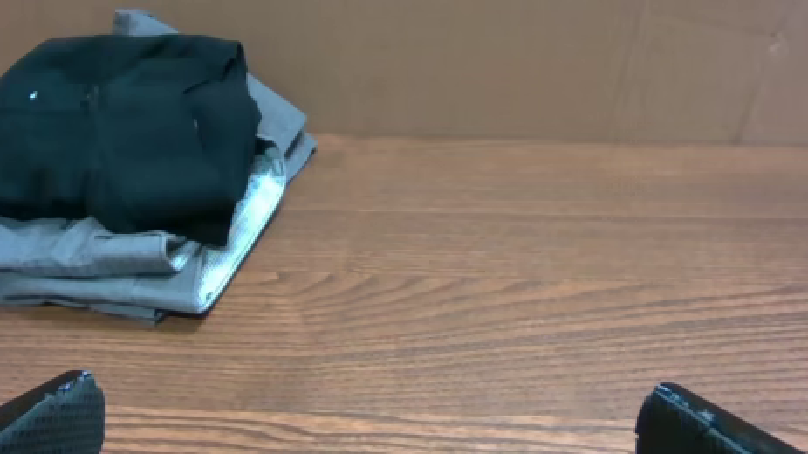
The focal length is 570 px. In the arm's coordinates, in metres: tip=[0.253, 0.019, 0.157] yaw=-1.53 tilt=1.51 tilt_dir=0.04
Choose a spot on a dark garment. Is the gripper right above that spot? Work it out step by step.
Dark garment: at (112, 133)
Where the gripper would land: below the image
Offset right in the image ≈ -0.172 m
Offset up in the image ≈ 0.284 m
Image right, in the arm's axes = (cos(yaw), sin(yaw)) = (cos(-1.53), sin(-1.53)) = (0.041, -0.999)
Image up, in the arm's axes = (-sin(yaw), cos(yaw)) = (0.999, 0.041)
Move = offset right × image right + offset up × image up = -0.172 × (0.041, -0.999) + 0.284 × (0.999, 0.041) = (0.277, 0.183) m
Target = tip + move = (0.253, 0.019) + (0.277, 0.183) = (0.530, 0.202) m
Distance to move = √(0.277² + 0.183²) = 0.332 m
Lined up (within 0.02 m)? 0.332 ≥ 0.02, so no
